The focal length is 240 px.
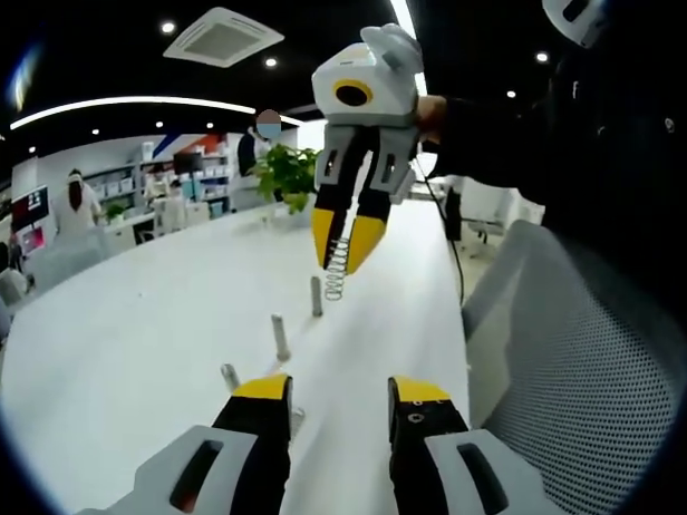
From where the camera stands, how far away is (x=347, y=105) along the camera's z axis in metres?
0.15

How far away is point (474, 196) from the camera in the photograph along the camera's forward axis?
11.894ft

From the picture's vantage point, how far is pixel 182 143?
3.87 metres

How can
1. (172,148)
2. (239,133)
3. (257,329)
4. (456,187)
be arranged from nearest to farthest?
(257,329), (456,187), (172,148), (239,133)

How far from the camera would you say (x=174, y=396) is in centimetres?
16.8

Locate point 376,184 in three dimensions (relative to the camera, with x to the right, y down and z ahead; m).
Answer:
(0.026, -0.058, 0.178)

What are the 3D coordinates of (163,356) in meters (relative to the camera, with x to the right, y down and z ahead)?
(-0.237, 0.126, 0.222)

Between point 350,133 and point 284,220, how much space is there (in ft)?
2.98

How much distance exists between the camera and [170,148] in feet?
12.05

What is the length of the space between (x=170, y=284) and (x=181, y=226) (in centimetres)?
248.7

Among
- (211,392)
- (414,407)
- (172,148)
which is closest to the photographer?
(414,407)

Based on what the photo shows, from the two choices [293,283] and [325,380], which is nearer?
[325,380]

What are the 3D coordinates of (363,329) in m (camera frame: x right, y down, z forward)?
(0.026, 0.095, 0.301)

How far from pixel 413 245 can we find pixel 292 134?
218.35 inches

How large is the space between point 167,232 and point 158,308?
2.54m

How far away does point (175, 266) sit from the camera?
0.53 metres

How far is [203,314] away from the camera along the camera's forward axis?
324 millimetres

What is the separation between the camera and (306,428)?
16.0cm

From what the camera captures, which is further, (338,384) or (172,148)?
(172,148)

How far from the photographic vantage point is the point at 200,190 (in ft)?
12.18

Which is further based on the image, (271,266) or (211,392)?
(271,266)

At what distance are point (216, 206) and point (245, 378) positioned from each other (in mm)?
4917

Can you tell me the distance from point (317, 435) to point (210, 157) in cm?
553.0
